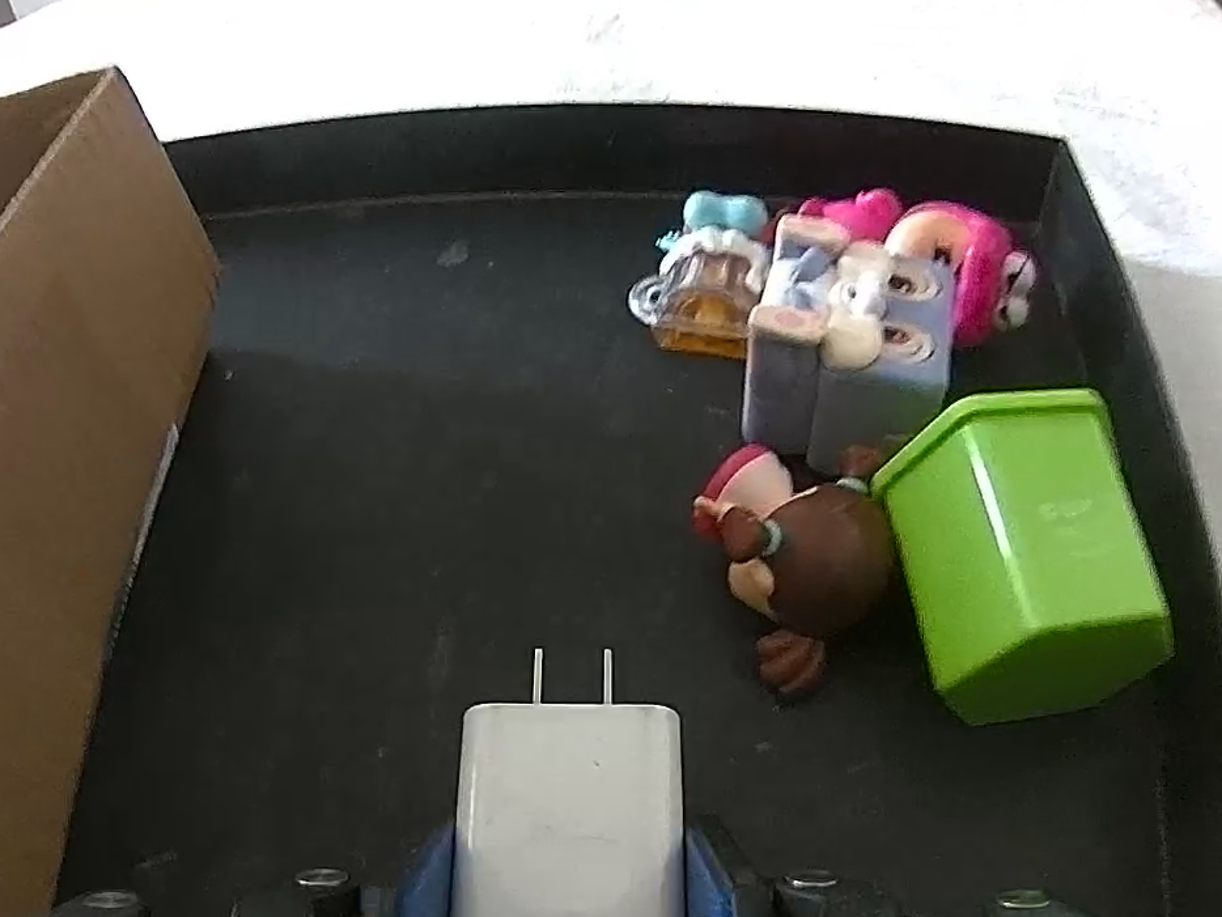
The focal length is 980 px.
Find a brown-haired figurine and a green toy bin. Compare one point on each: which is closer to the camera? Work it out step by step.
Brown-haired figurine: at (809, 556), depth ≈ 18.5 cm
Green toy bin: at (1042, 608), depth ≈ 15.2 cm
Depths: 15.2 < 18.5
Closer: green toy bin
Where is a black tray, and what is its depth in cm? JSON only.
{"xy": [438, 461], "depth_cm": 23.8}
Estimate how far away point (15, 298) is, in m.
0.151
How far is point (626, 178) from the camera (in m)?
0.290
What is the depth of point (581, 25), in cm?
41.4
